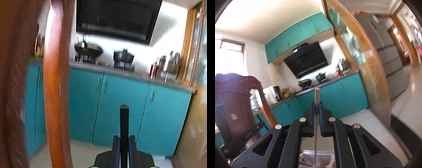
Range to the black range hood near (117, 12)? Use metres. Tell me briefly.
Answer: Roughly 1.6 m.
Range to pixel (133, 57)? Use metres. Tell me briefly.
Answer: Roughly 1.6 m.
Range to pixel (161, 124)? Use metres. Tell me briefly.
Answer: Roughly 1.4 m.
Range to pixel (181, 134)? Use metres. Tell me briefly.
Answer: Roughly 1.4 m.
